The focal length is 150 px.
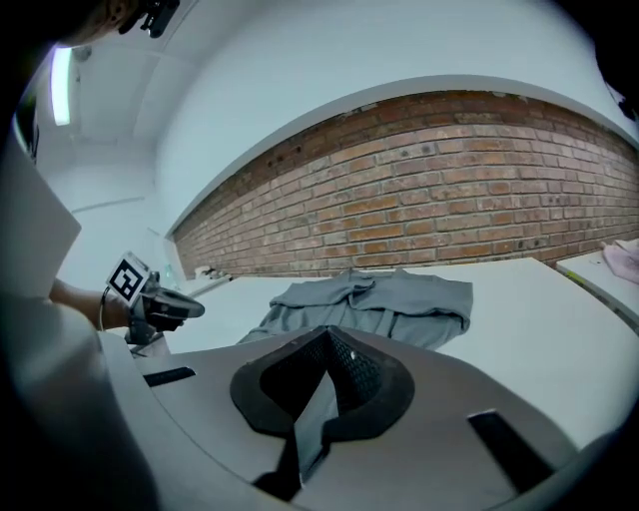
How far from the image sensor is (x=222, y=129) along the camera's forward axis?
62.8 cm

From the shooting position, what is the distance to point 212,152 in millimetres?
706

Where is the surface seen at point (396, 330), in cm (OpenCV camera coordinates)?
(13.3, 14.4, 25.4)

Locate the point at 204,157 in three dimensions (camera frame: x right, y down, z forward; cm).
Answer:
(-84.1, -67.2, 75.3)

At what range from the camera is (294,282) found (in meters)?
0.69

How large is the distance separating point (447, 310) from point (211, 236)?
1600 millimetres

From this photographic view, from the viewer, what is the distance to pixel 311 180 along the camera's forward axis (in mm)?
663

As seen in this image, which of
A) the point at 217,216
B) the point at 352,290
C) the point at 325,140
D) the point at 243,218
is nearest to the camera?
the point at 352,290

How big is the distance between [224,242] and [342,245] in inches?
39.21

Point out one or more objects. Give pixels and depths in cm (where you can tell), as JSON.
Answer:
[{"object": "grey cloth", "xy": [304, 418]}, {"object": "garment", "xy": [394, 299], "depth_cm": 32.7}]

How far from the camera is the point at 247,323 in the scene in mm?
410

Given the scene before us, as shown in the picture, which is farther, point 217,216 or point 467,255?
point 217,216

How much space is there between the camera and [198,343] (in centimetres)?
32.4

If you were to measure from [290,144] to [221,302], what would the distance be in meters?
0.85

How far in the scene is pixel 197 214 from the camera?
3.946ft

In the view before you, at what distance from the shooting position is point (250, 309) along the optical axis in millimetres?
502

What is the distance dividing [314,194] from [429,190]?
493 mm

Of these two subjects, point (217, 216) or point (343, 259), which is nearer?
point (343, 259)
